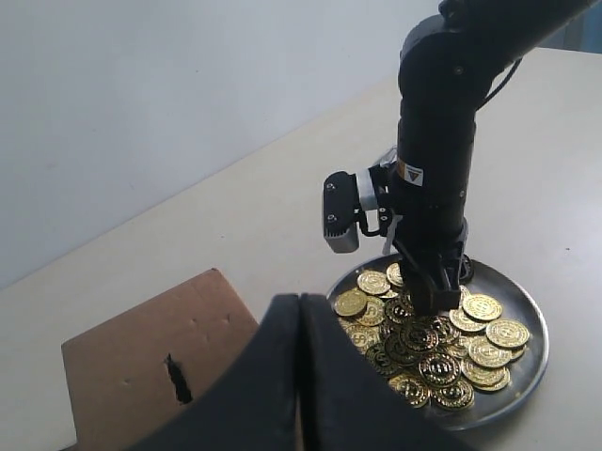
[request] Based on this photo, what's the distance between pixel (242,241) and pixel (329,400)?
(A) 14.0 inches (B) 21.0 inches
[reply] B
[request] What's the distance from my viewpoint to pixel (343,317)?
(A) 6.9 inches (B) 4.3 inches (C) 11.0 inches (D) 17.7 inches
[reply] D
[request] Tell me how far into the scene pixel (21,320) sits, measured from the camera.
(A) 21.7 inches (B) 46.9 inches
[reply] A
[request] Identify whichever of pixel (329,400) and pixel (555,94) lies farther from the camera.
(A) pixel (555,94) (B) pixel (329,400)
[reply] A
[request] Farther one, pixel (462,14) or pixel (181,183)?
(A) pixel (181,183) (B) pixel (462,14)
[reply] A
